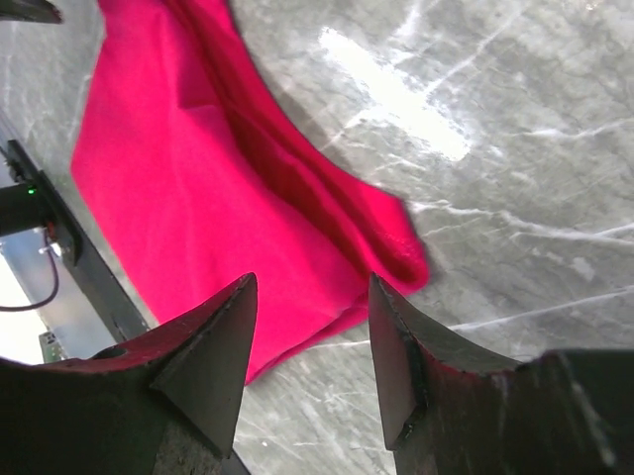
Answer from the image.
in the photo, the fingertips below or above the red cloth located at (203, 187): Below.
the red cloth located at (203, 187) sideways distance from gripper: Left: 6.0 cm.
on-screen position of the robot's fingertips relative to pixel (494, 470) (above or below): Above.
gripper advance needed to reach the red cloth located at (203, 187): 7.1 cm.
